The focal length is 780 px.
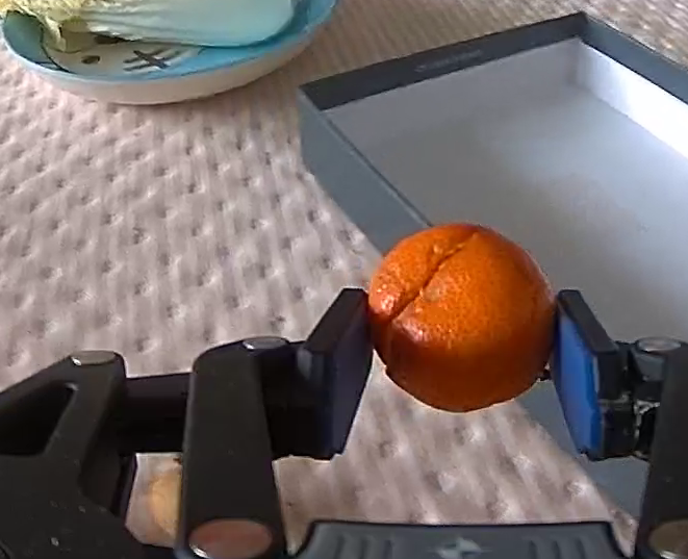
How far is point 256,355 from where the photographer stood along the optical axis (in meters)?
0.114

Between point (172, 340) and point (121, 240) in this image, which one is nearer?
point (172, 340)

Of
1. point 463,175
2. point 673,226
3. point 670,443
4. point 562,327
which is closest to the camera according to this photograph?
point 670,443

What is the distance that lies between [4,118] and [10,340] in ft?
0.545

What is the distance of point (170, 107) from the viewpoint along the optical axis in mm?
396

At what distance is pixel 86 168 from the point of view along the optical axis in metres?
0.356

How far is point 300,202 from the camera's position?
0.339m

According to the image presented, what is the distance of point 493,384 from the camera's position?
0.142 metres

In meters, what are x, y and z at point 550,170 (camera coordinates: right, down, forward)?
(0.095, -0.050, 0.348)

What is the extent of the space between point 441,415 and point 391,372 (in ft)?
0.360

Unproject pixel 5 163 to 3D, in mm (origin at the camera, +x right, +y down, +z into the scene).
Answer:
(-169, -50, 358)

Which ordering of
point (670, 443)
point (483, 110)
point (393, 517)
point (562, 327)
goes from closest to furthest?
point (670, 443) < point (562, 327) < point (393, 517) < point (483, 110)

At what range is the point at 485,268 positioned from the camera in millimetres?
145

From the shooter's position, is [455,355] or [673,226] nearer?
[455,355]

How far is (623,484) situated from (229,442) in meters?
0.169

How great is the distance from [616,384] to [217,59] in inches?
14.16

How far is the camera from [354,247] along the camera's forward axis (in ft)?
1.037

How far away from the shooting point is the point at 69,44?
0.425 meters

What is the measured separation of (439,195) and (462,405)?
0.198m

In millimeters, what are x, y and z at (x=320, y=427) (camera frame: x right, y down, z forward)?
(-4, 22, 114)

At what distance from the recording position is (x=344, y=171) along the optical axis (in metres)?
0.310

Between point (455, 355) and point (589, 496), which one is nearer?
point (455, 355)

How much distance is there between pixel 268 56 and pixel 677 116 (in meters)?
0.212
